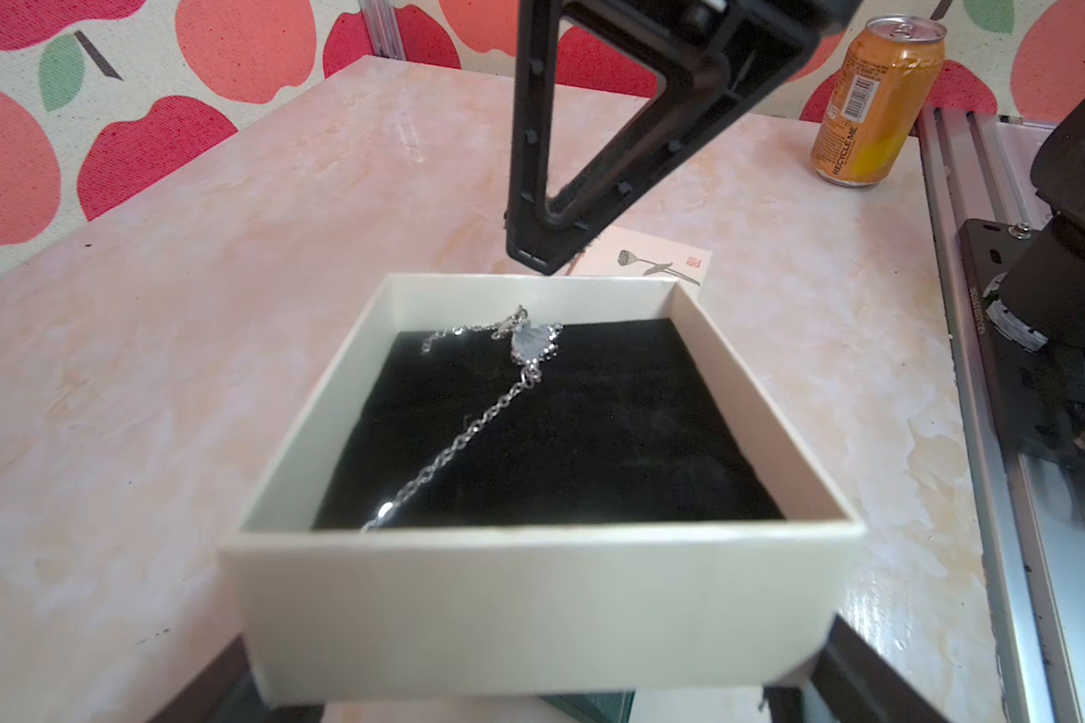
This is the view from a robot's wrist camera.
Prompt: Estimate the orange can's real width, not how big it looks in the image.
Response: 6.7 cm, roughly.

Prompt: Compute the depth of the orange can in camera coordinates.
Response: 37.0 cm.

